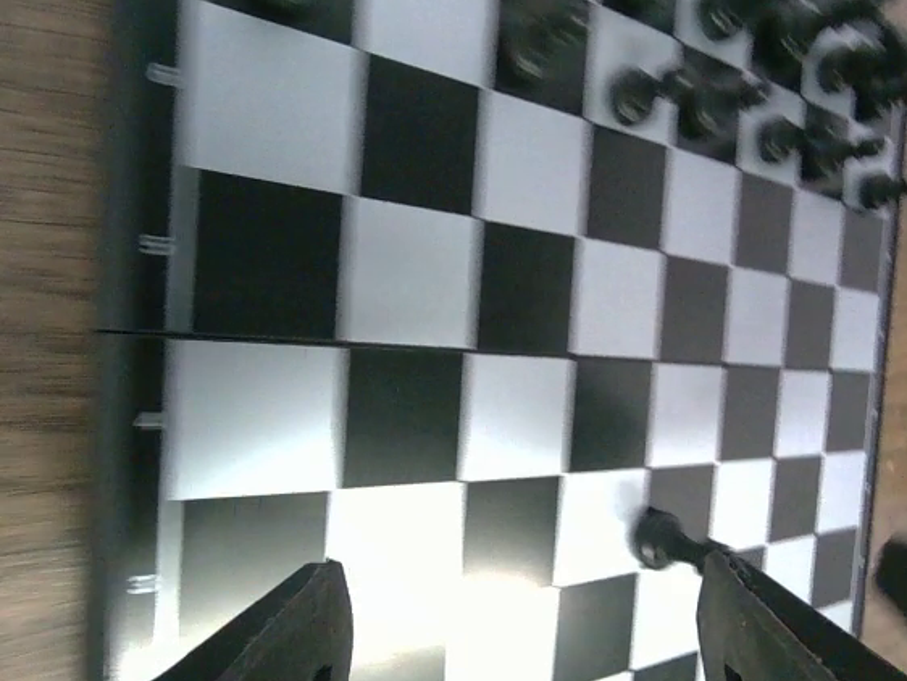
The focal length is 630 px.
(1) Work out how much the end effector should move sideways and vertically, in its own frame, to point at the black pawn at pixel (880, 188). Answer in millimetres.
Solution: 138 millimetres to the right, 32 millimetres up
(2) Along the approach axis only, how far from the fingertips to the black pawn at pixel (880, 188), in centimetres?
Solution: 17.9 centimetres
